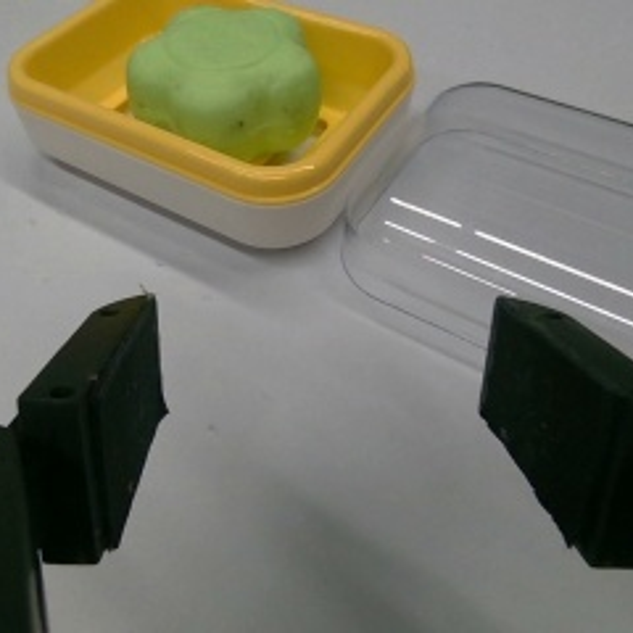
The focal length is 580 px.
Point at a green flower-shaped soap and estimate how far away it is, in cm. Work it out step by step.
Location: (225, 80)
Opposite edges: (127, 85), (320, 85)
Apparent span = 320 - 127 = 193 px
Actual span ~ 6.3 cm
Depth = focal length * actual span / apparent span = 580 * 6.3 / 193 = 18.9 cm
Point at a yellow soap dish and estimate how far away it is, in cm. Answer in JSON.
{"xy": [270, 199], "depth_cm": 16.5}
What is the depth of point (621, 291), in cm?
17.6
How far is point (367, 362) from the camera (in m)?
0.17
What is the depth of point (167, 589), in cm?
13.3
